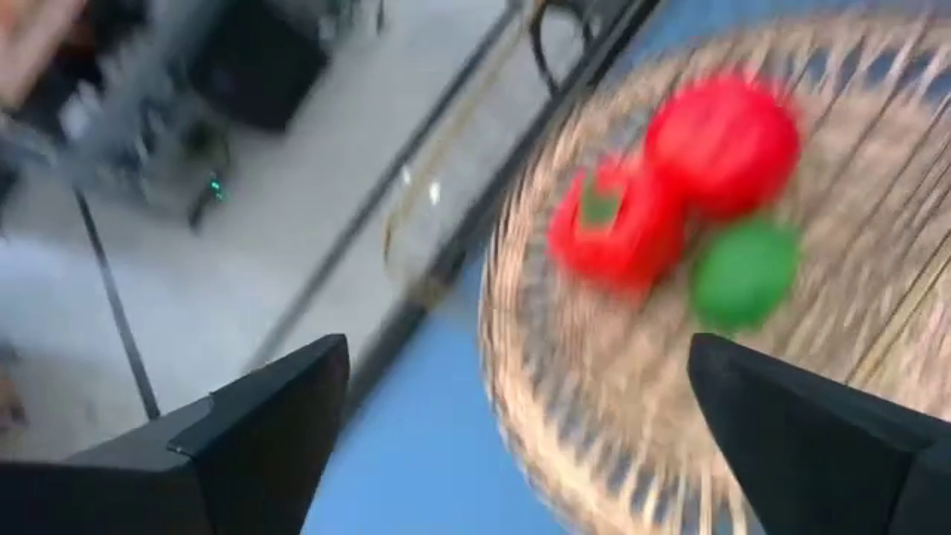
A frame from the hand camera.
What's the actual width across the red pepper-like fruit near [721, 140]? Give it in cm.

about 7.7 centimetres

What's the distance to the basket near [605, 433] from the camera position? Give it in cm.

about 29.6 centimetres

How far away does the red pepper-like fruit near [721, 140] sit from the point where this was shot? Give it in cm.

about 24.8 centimetres

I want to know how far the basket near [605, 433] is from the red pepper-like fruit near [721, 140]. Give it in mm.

about 181 millimetres

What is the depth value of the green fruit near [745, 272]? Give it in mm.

about 242 millimetres

